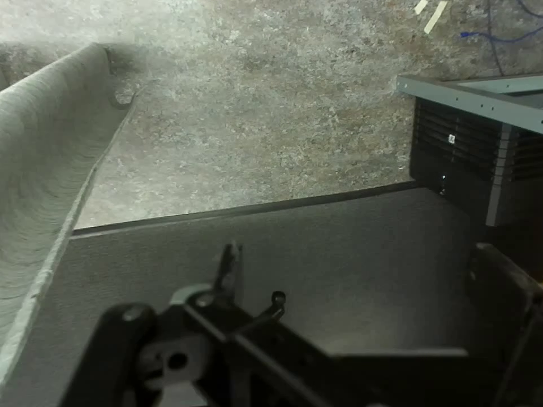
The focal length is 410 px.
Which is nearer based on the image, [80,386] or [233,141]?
[80,386]

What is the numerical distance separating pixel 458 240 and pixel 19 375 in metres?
1.853

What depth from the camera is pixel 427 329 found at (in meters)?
1.938

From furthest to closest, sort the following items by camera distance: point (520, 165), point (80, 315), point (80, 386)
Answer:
point (80, 315) > point (520, 165) > point (80, 386)

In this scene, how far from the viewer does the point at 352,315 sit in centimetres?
181.2

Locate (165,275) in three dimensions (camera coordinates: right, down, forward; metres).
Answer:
(-0.400, 0.270, 1.567)

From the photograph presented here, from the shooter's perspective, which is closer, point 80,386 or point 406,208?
point 80,386

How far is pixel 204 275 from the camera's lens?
5.245 ft

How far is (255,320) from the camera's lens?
0.325 feet

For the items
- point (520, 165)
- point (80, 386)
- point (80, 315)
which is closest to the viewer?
point (80, 386)

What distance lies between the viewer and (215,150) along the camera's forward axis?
1.451 metres

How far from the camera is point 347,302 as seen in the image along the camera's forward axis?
1.780 meters

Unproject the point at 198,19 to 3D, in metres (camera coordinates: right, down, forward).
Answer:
(-0.225, -0.565, 1.278)

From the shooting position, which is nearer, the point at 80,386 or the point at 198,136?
the point at 80,386

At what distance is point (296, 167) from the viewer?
154.0cm

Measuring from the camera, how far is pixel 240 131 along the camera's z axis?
4.740 ft

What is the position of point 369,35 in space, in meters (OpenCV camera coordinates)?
(0.332, -0.570, 1.406)

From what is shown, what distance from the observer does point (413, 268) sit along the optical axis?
1.779 m

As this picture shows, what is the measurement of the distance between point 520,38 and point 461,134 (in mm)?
600

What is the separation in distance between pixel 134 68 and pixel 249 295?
941mm

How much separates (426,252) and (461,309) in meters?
0.407

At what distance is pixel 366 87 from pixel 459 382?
148.9 cm

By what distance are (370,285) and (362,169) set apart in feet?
1.701
